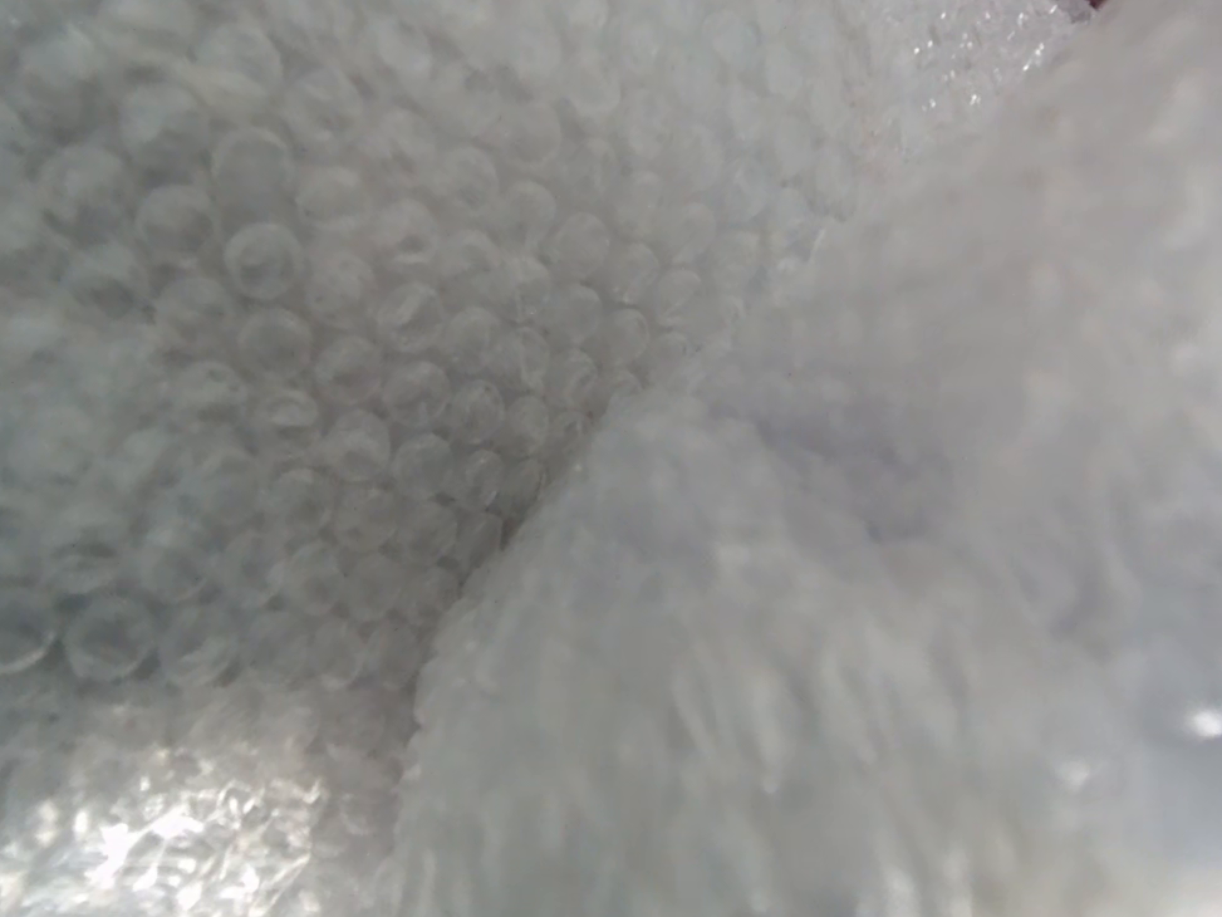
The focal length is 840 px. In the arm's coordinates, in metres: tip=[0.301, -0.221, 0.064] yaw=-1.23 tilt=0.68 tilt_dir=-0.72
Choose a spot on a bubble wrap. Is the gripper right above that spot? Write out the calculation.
Bubble wrap: pixel (83, 86)
Going straight down, the gripper lands at: (378, 689)
Gap right in the image ≈ -0.035 m
Gap up in the image ≈ 0.080 m
Image right, in the arm's axes = (cos(yaw), sin(yaw)) = (cos(-1.23), sin(-1.23)) = (0.334, -0.942)
Image up, in the arm's axes = (-sin(yaw), cos(yaw)) = (0.942, 0.334)
Move = gap right · image right + gap up · image up = -0.035 · (0.334, -0.942) + 0.080 · (0.942, 0.334) = (0.064, 0.060) m
Goal = tip + move = (0.301, -0.221) + (0.064, 0.060) = (0.365, -0.161) m
Length of the move = √(0.064² + 0.060²) = 0.088 m
Lined up (within 0.02 m)? 0.088 ≥ 0.02, so no
